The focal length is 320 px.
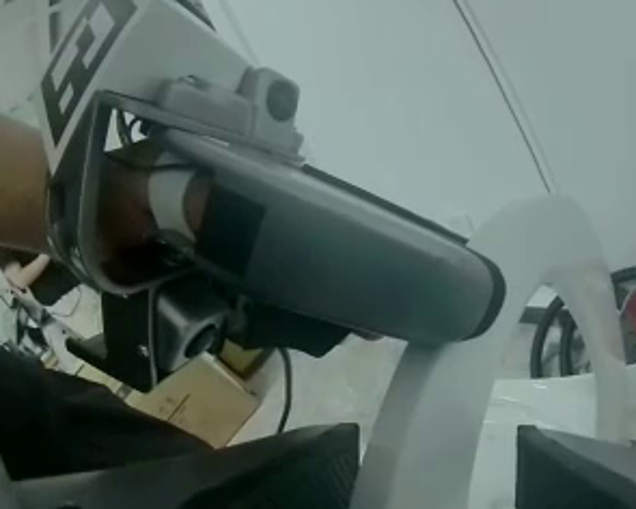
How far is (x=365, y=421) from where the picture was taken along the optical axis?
3.447 feet

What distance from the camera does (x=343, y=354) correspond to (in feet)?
4.600

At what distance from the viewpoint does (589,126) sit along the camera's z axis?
494 mm

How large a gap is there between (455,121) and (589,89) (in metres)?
0.330

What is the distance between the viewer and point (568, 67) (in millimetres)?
466

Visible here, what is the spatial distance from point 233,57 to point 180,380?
1.346 metres

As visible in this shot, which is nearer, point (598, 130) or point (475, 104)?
point (598, 130)

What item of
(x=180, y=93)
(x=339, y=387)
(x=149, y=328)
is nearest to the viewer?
(x=180, y=93)

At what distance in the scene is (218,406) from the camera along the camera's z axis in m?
1.338

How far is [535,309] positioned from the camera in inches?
34.46

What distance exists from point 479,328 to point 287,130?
11.8 cm

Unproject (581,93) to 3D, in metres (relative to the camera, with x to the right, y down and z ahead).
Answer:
(0.496, -0.343, 0.473)

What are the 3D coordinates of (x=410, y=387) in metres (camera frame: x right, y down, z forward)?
(0.023, 0.036, 0.081)

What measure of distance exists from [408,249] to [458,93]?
0.779 metres

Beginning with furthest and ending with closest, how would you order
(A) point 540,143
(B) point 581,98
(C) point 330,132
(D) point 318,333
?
(C) point 330,132 > (A) point 540,143 > (B) point 581,98 > (D) point 318,333

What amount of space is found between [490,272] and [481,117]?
765 millimetres

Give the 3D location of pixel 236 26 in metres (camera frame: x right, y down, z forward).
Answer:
(-0.327, -0.770, 1.060)

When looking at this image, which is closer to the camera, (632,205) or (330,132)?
(632,205)

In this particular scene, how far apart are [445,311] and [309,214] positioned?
0.123 feet

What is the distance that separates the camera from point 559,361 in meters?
0.716

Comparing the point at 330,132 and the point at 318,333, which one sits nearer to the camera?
the point at 318,333

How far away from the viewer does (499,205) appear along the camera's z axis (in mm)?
782

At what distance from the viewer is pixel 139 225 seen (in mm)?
115
